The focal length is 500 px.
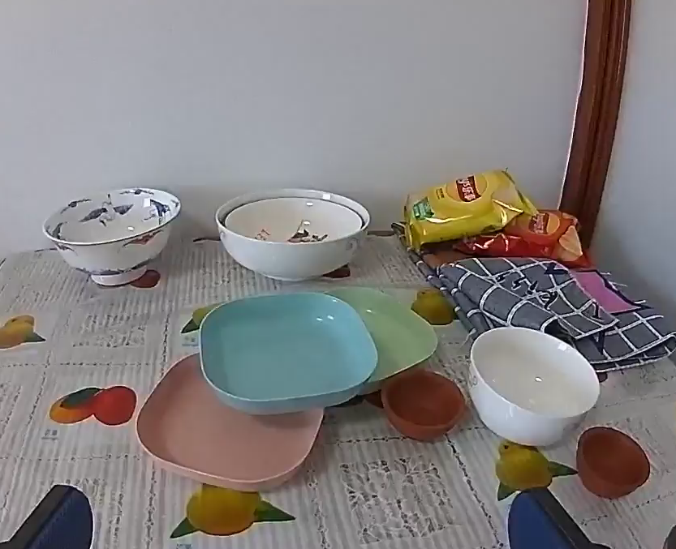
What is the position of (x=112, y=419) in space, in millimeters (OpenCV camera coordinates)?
(-195, 122, 388)

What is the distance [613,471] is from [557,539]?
1.142 feet

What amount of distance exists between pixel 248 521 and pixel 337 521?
6.3cm

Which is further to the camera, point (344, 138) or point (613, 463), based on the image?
point (344, 138)

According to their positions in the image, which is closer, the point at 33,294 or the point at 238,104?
the point at 33,294

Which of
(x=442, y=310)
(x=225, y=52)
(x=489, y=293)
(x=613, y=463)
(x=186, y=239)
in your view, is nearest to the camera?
(x=613, y=463)

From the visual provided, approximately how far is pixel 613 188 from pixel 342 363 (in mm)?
651

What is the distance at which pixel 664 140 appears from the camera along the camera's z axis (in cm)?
65.1

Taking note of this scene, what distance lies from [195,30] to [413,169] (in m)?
0.391

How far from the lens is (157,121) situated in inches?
25.74

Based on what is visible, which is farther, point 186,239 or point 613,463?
point 186,239

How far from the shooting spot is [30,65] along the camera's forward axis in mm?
565

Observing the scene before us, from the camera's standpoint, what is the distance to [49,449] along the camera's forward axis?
34.8 centimetres

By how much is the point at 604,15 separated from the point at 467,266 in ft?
1.762

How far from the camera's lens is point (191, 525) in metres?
0.307

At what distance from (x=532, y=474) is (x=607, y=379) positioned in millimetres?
188

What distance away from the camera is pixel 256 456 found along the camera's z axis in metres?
0.364

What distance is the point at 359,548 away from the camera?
0.992 feet

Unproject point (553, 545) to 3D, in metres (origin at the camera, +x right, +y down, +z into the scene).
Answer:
(0.045, 0.053, 0.084)

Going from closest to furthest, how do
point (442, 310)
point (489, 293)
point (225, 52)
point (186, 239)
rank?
point (489, 293) < point (442, 310) < point (225, 52) < point (186, 239)

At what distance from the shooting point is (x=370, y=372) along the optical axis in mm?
380

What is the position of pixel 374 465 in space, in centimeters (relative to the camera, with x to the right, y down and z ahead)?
(3.0, 14.9, 37.3)

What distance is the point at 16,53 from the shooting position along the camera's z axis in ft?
1.806
